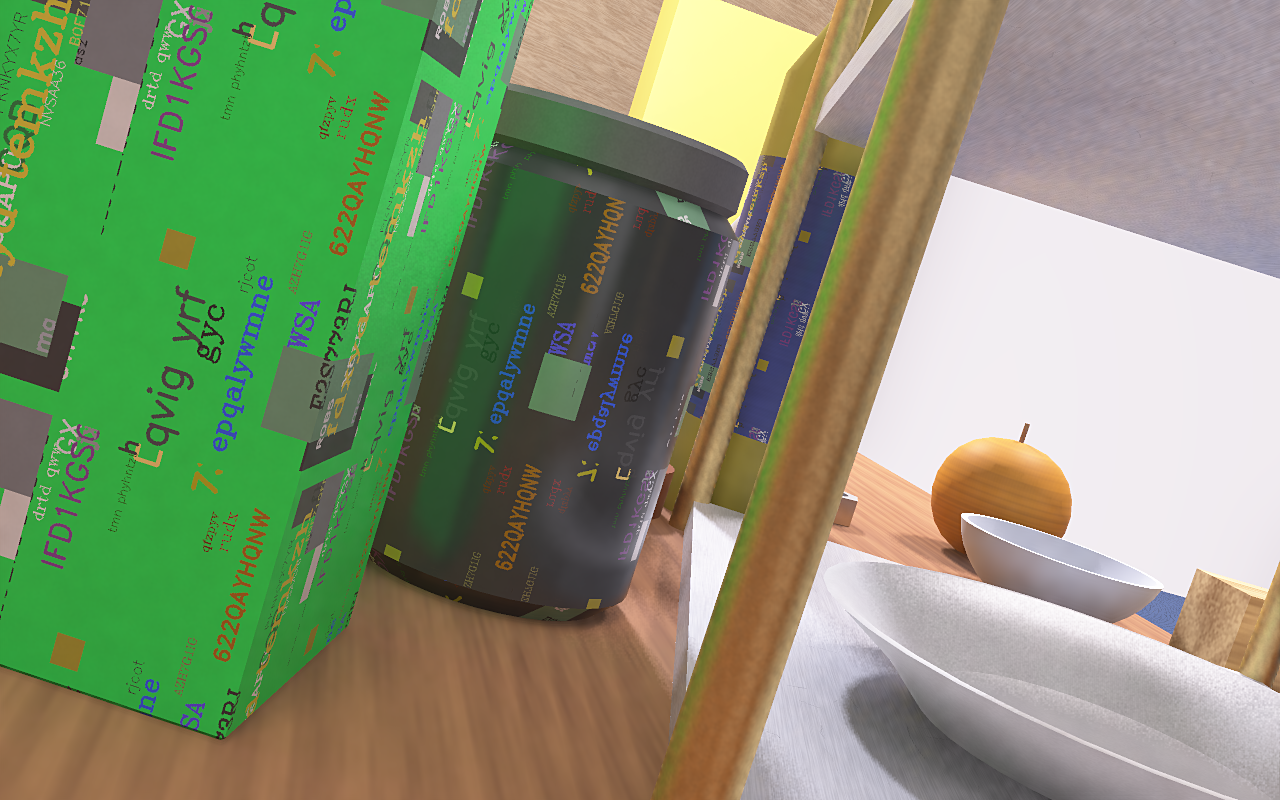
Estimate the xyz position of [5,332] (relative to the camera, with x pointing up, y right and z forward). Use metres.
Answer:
(0.011, -0.103, 0.211)

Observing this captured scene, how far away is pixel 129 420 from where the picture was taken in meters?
0.211

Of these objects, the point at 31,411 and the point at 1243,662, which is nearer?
the point at 31,411

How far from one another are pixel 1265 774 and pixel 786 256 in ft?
0.799

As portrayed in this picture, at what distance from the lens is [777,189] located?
1.619 feet

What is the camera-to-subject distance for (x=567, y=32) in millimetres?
4155

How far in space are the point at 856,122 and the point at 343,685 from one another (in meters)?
0.267

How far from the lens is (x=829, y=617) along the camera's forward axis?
38.2cm

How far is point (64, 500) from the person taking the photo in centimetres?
21.3

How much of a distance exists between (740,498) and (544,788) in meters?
0.292

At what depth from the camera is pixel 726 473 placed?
1.716ft

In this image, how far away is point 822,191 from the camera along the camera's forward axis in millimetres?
510

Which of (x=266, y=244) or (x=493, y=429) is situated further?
(x=493, y=429)

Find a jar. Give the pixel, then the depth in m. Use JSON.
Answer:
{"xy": [561, 361], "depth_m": 0.316}

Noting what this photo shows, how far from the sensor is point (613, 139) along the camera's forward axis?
0.313 metres

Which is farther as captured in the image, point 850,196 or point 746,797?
point 746,797

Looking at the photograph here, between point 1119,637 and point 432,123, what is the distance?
267 mm

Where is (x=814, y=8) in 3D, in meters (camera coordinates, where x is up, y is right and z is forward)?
(1.585, 0.707, 5.284)
